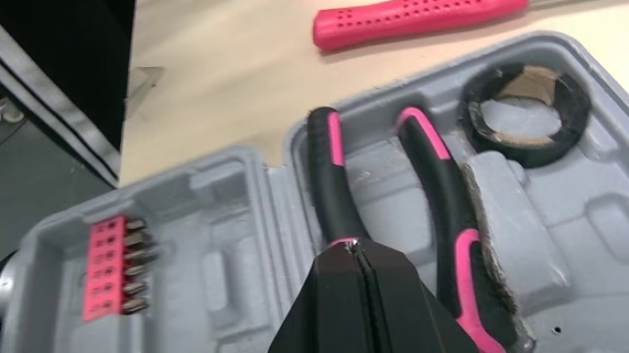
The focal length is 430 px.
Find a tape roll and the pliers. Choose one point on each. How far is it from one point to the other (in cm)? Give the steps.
Tape roll: pixel (544, 85), depth ≈ 17.1 cm
Pliers: pixel (466, 291), depth ≈ 12.8 cm
Difference in the image plane ≈ 8.8 cm
Depth difference = 17.1 − 12.8 = 4.3 cm
Distance = √(difference in the image plane² + depth difference²) = √(8.8² + 4.3²) = 9.8 cm
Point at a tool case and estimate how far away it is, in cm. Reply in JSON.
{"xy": [231, 220], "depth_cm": 18.7}
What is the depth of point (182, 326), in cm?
16.7
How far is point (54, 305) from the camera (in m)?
0.187
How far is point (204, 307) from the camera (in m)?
0.169
